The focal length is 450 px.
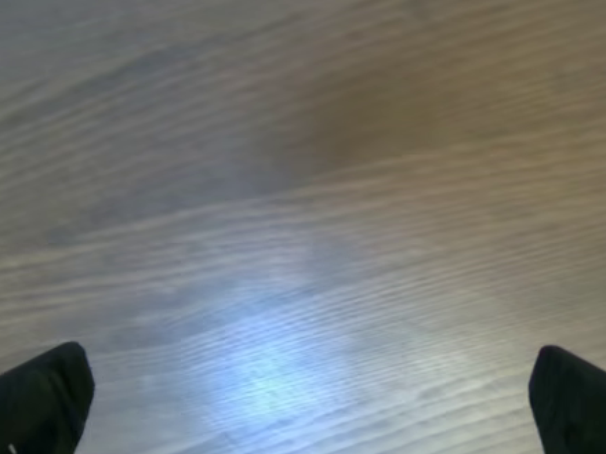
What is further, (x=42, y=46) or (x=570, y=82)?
(x=42, y=46)

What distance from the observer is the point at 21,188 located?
33.5 cm

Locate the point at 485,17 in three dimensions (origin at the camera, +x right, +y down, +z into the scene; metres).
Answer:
(0.130, -0.150, 0.318)

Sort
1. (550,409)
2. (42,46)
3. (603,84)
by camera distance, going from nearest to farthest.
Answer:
1. (550,409)
2. (603,84)
3. (42,46)

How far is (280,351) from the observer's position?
32.2 cm

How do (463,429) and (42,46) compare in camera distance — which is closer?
(463,429)

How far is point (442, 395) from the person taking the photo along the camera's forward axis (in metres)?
0.32

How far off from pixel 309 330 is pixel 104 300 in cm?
15.1

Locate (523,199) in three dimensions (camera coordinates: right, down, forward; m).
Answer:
(0.157, -0.020, 0.316)

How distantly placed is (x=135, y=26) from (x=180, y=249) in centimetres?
16.6

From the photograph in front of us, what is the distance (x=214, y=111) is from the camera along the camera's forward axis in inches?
12.91

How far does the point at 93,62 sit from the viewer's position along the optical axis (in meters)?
0.33

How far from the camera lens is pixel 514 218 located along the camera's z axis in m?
0.32

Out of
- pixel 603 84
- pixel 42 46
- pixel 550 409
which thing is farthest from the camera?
pixel 42 46

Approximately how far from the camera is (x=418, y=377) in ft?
1.04

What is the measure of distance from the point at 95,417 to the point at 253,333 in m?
0.13

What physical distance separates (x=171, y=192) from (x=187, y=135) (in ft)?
0.14

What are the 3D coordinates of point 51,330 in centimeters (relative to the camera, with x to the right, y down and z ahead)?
(-18.3, 7.6, 33.1)

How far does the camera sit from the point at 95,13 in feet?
1.09

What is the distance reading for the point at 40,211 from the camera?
0.33 metres

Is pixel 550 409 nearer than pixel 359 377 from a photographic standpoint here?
Yes

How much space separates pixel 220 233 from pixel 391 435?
0.620ft

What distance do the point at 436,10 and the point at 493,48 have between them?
4.9 cm
